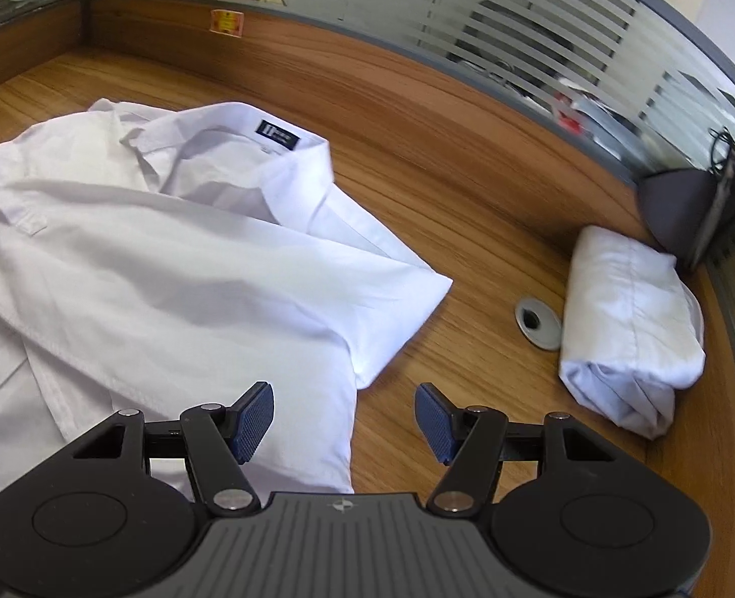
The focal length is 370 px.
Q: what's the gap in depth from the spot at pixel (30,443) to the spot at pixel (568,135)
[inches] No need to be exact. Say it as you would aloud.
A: Eight inches.
